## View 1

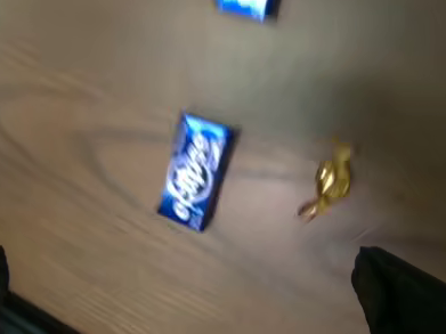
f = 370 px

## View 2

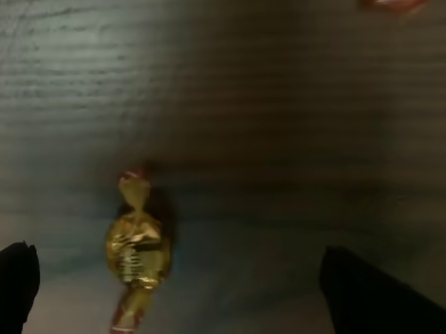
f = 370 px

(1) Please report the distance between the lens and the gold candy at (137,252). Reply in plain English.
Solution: The estimated depth of the gold candy at (137,252) from the camera is 11.5 cm.
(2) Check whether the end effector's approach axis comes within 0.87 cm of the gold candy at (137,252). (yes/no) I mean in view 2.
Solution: No.
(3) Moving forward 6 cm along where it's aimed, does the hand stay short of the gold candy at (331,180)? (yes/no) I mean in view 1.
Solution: Yes.
